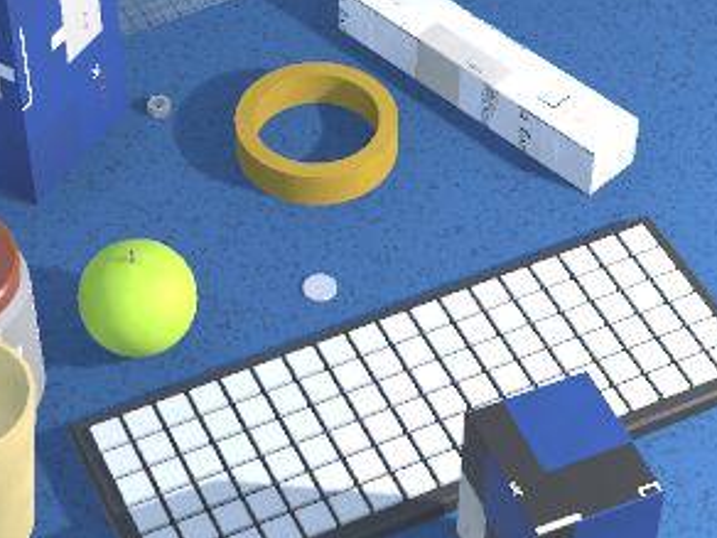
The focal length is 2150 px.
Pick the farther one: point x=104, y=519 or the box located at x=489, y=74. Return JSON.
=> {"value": "box located at x=489, y=74"}
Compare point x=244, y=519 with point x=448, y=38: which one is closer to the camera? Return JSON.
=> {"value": "point x=244, y=519"}
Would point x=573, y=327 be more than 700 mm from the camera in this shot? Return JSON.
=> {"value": true}
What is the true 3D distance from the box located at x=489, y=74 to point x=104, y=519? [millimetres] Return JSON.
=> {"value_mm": 367}
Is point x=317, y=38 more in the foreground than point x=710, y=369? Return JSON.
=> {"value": false}
